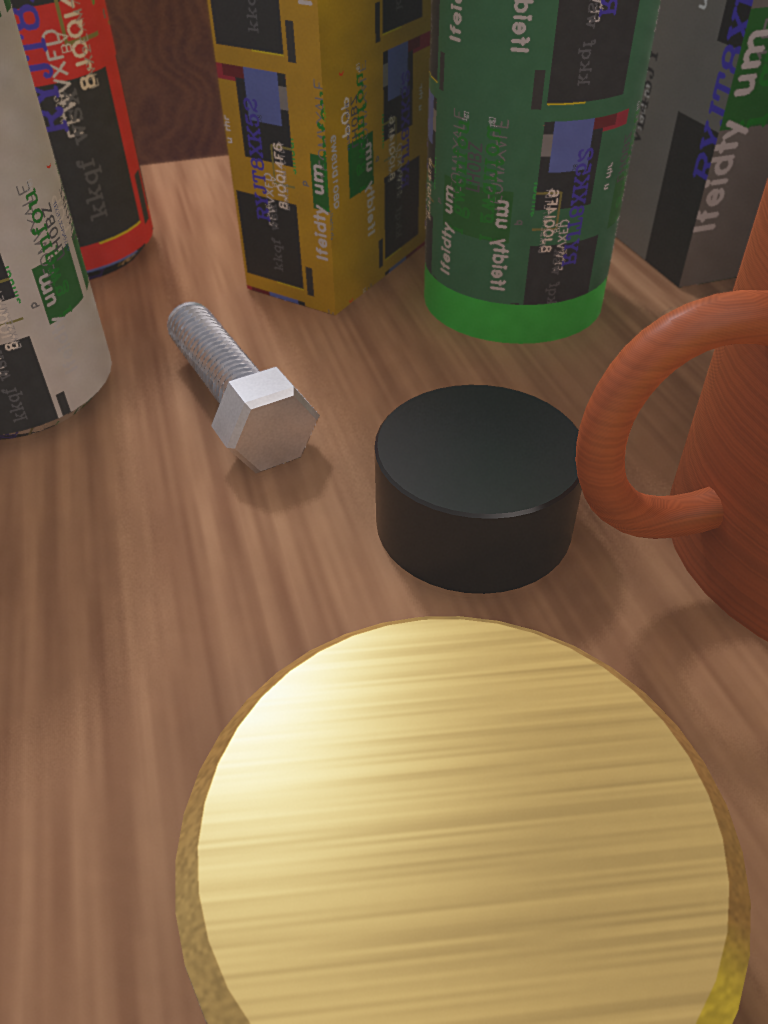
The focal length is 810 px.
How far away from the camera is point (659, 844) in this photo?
11.8 cm

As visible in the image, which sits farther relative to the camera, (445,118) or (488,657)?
(445,118)

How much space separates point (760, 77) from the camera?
262mm

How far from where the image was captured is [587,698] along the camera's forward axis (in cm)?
13.6

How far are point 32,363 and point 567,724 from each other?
0.179m

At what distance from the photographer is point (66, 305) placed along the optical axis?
231 millimetres

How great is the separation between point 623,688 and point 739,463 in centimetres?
6.6

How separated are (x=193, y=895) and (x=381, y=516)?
10.8 cm

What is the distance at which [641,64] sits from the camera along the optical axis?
23.5cm

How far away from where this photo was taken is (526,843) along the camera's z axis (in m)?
0.118

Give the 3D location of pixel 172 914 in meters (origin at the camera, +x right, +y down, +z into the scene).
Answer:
(-0.038, 0.072, 0.145)

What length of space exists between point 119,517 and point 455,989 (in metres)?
0.154

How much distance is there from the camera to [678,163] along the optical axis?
29.4cm

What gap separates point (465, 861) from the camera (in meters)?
0.116

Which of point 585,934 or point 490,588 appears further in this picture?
point 490,588

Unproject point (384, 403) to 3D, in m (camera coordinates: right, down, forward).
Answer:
(0.000, -0.035, 0.258)

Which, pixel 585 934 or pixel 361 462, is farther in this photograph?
pixel 361 462
